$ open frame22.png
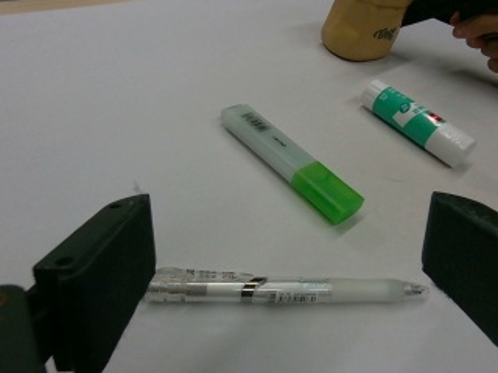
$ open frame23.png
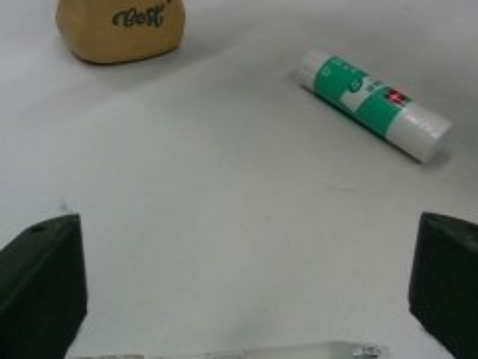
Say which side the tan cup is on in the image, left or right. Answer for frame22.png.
right

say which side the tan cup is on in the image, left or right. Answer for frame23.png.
left

